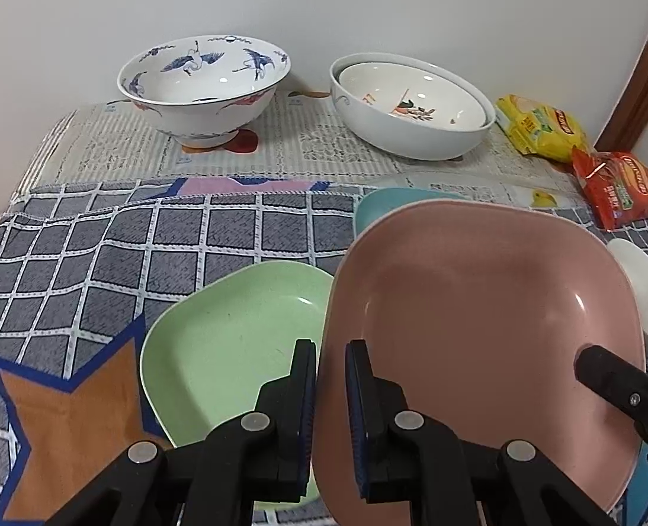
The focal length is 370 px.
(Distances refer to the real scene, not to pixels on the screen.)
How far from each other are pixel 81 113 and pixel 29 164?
0.354 feet

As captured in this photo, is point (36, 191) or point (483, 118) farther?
point (483, 118)

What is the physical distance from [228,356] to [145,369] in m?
0.055

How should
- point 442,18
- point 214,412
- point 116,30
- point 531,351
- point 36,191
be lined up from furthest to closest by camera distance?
point 442,18
point 116,30
point 36,191
point 214,412
point 531,351

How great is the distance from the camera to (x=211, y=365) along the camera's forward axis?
0.708 ft

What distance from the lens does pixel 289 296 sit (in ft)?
0.815

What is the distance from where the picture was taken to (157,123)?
297 mm

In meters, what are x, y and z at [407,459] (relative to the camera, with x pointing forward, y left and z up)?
(0.070, -0.018, -0.043)

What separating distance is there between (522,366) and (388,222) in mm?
92

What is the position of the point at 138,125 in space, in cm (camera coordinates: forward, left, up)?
(37.1, 22.1, 16.2)

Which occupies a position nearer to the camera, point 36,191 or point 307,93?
point 36,191

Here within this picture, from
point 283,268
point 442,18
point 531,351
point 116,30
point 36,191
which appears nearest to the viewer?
point 531,351

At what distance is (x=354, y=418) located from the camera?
86mm

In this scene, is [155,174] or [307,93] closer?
[155,174]

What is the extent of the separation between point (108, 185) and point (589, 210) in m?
0.565

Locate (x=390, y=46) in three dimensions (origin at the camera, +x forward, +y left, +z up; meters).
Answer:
(0.424, -0.089, 0.292)

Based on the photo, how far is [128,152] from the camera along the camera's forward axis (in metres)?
0.338

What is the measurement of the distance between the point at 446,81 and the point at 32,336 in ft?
1.705

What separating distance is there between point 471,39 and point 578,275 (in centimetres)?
43.6

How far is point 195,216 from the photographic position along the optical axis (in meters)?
0.276

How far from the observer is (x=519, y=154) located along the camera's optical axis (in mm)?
446

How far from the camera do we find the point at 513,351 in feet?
0.494

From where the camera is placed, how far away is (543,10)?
1.238ft
